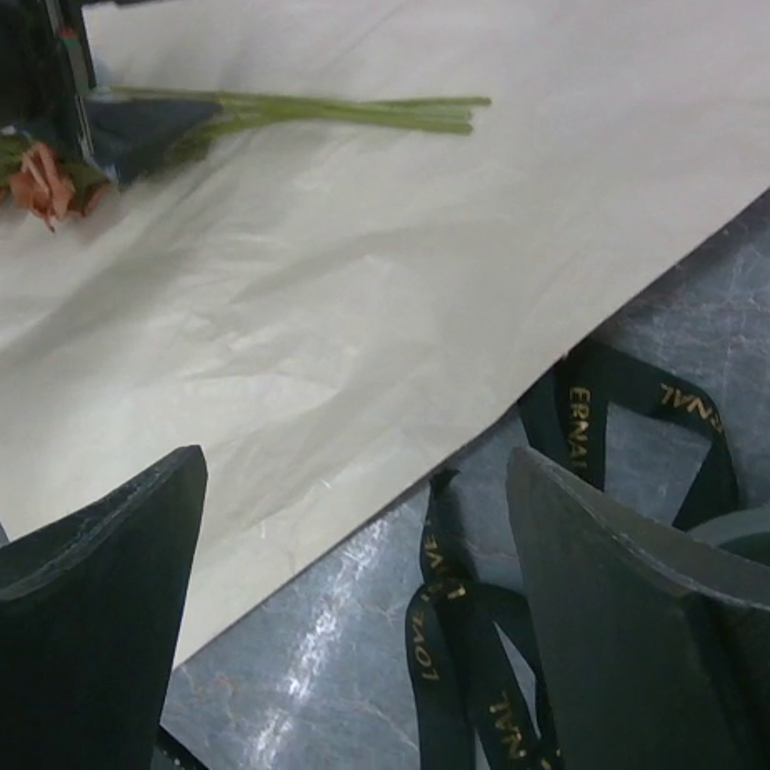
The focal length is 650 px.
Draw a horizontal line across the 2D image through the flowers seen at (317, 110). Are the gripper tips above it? No.
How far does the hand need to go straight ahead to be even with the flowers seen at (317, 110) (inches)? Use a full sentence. The remaining forward travel before the fingers are even with the flowers seen at (317, 110) is 13.2 inches.
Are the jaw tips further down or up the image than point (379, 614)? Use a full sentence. In the image, the jaw tips appear further up.
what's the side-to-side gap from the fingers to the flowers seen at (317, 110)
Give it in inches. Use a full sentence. The arm's lateral step to align the jaws with the flowers seen at (317, 110) is 1.1 inches to the left.
